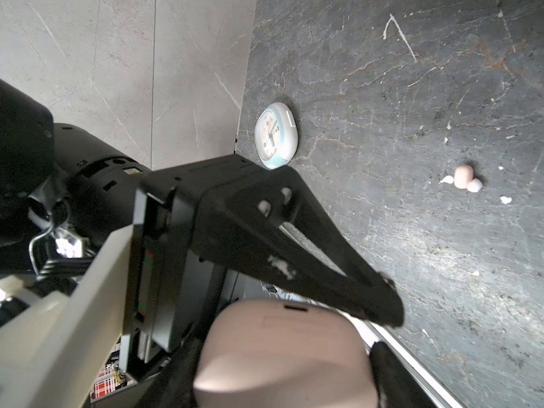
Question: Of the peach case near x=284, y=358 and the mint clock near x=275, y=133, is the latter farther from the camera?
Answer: Yes.

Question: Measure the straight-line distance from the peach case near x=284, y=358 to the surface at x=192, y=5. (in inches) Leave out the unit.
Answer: 26.6

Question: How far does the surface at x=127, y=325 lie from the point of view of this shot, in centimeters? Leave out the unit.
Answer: 11.7

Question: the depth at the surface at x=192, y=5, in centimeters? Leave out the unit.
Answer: 56.9

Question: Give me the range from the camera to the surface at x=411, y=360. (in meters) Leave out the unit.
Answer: 0.318

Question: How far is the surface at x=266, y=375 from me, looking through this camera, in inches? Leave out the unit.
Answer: 3.2

